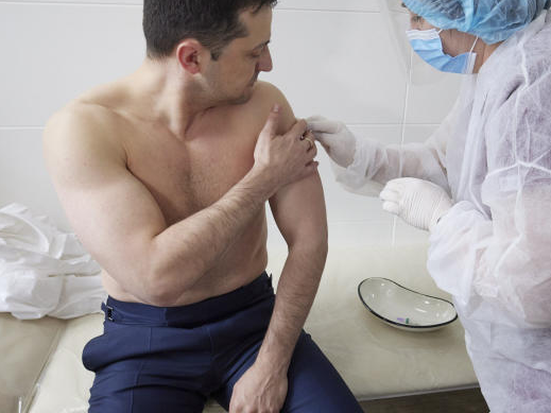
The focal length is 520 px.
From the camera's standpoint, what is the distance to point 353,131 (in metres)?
1.82

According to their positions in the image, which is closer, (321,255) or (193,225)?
(193,225)

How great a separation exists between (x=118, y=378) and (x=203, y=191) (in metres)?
0.45

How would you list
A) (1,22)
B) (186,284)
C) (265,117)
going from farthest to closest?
(1,22)
(265,117)
(186,284)

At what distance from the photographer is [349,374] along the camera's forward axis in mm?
1380

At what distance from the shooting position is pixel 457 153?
117 centimetres

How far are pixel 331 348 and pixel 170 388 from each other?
1.54 feet

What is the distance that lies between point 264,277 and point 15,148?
97 cm

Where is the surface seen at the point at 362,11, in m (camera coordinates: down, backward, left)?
(-0.64, -1.65, -0.29)

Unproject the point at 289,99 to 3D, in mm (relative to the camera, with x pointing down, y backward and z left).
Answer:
(-368, -1755, -50)

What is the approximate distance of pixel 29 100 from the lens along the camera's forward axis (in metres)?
1.71

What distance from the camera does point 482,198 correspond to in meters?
0.91

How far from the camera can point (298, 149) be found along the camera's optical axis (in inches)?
48.0

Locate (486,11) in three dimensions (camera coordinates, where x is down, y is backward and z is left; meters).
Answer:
(-0.37, -0.93, -0.40)

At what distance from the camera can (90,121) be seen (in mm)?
1115

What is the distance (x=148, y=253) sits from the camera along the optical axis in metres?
1.04

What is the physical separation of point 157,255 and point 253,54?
473 millimetres

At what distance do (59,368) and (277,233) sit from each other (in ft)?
2.85

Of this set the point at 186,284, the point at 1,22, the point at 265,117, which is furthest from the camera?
the point at 1,22

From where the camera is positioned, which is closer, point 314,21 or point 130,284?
point 130,284

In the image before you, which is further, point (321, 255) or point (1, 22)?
point (1, 22)

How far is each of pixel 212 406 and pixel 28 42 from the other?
1200mm

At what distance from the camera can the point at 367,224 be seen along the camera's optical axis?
2012 mm
